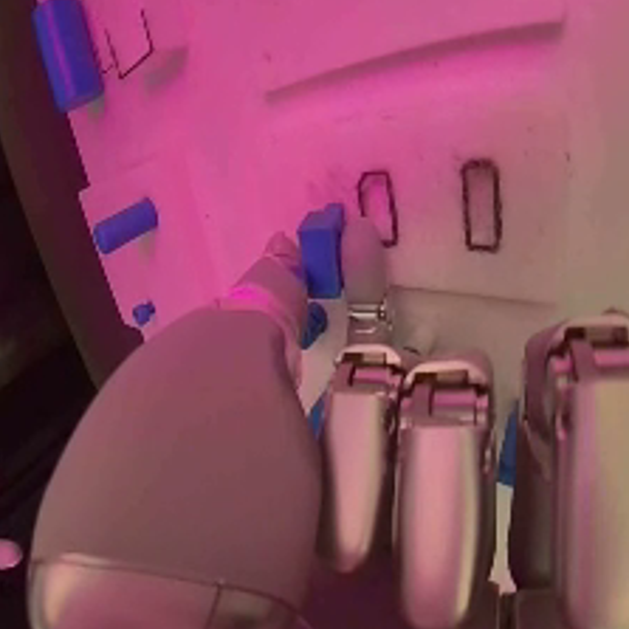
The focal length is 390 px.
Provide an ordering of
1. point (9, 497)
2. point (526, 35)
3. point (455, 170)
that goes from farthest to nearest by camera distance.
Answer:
point (9, 497), point (455, 170), point (526, 35)

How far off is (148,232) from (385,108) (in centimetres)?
16.5

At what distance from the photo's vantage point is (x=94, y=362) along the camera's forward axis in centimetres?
44.2

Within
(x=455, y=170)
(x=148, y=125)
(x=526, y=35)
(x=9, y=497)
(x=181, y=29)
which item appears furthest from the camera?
(x=9, y=497)

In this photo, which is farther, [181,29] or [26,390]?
[26,390]

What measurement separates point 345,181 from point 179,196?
0.105m

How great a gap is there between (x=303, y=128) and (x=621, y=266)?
11.7 centimetres

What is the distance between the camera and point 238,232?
7.34 inches

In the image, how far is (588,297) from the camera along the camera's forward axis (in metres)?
0.106

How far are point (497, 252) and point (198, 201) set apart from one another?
0.148m

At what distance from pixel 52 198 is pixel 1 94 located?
0.162 meters

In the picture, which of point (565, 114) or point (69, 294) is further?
point (69, 294)

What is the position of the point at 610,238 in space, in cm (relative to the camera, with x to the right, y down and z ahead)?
(9.0, -1.8, 9.6)

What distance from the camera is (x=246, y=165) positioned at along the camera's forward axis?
166mm

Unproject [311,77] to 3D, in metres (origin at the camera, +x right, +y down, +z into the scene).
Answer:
(-0.001, -0.067, 0.125)

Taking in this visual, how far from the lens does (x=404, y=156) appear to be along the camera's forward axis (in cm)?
11.9

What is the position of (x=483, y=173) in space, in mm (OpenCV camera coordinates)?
(51, -34, 107)

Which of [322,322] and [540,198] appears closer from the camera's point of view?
[540,198]

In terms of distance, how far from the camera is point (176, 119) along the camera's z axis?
182 mm

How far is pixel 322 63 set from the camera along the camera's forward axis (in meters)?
0.120

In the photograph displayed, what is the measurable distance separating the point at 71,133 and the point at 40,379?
33.14 inches

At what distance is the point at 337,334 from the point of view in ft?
0.587

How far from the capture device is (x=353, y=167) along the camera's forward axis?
0.132 meters
